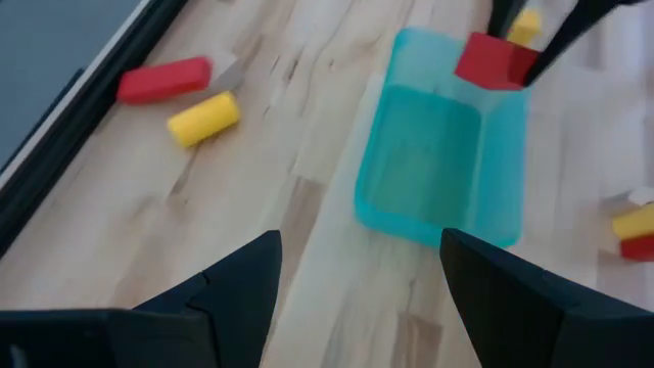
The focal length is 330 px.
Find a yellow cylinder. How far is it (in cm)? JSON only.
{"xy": [215, 113], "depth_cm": 30.1}
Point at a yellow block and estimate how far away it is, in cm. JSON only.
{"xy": [632, 224], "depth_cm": 30.5}
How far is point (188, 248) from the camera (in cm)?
28.0
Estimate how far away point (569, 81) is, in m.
0.389
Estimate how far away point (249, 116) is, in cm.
33.2
